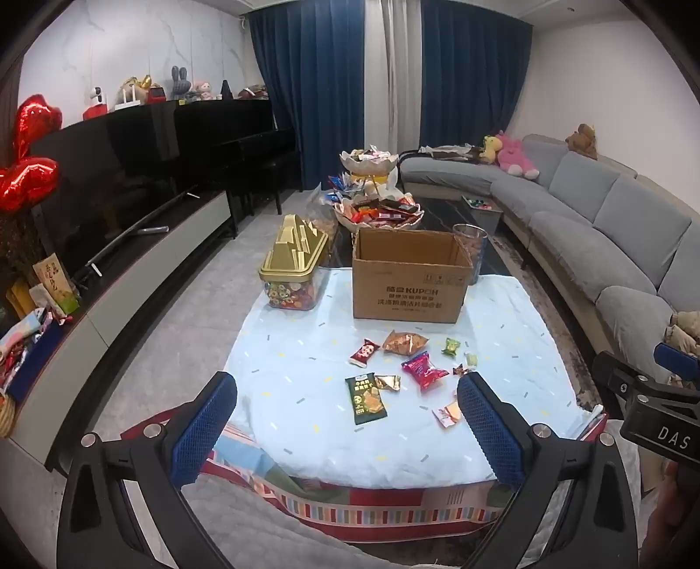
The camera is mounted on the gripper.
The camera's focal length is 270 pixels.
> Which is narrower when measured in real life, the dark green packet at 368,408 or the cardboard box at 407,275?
the dark green packet
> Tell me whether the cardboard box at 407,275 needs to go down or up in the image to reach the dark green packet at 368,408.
down
